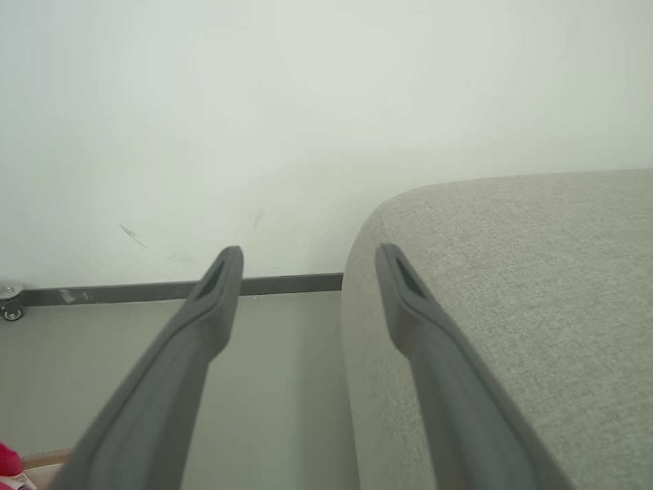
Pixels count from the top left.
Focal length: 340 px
Q: distance between point 518,201 and point 139,232? -> The actual distance between point 518,201 and point 139,232 is close to 66.1cm.
depth of point 139,232 -> The camera depth at point 139,232 is 66.6cm.
Depth to the seat at pixel 571,306, please. -> The image puts the seat at pixel 571,306 at a depth of 20.8cm.
Compute the depth of point 518,201 in camera coordinates. -> The distance between the camera and point 518,201 comes out to 32.3cm.
